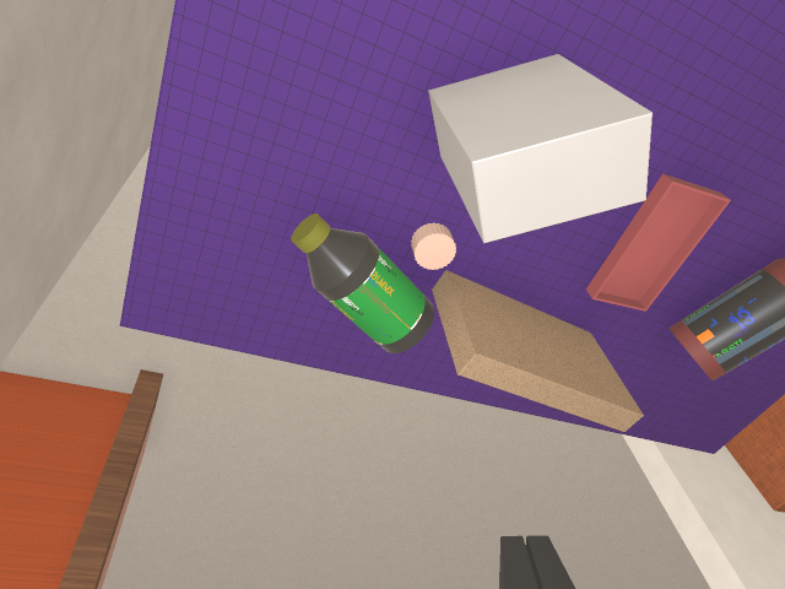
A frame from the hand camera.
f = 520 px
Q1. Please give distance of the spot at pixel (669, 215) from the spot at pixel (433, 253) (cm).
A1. Approximately 22.3 cm

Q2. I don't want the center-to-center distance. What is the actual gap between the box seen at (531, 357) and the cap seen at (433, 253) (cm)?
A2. Approximately 1.7 cm

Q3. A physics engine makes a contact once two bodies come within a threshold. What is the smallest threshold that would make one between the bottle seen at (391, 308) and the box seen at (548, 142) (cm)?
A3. Approximately 8.3 cm

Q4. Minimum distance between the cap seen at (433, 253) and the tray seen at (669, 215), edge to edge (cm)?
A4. Approximately 15.5 cm

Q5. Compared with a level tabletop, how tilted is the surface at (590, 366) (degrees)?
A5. Approximately 90°

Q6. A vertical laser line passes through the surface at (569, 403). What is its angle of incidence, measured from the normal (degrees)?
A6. Approximately 0°

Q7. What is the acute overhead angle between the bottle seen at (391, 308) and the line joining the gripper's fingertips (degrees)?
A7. Approximately 55°

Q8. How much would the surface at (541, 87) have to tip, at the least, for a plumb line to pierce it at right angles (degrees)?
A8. Approximately 90°

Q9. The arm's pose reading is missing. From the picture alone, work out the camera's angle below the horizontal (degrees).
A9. Approximately 53°

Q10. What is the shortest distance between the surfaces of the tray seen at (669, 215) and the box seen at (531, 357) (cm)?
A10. Approximately 4.1 cm

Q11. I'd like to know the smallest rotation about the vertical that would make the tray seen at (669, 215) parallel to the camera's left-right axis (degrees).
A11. Approximately 71°

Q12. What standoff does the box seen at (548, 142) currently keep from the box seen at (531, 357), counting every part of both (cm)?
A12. Approximately 11.2 cm

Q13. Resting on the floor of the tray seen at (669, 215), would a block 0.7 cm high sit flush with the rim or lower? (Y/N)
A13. Y

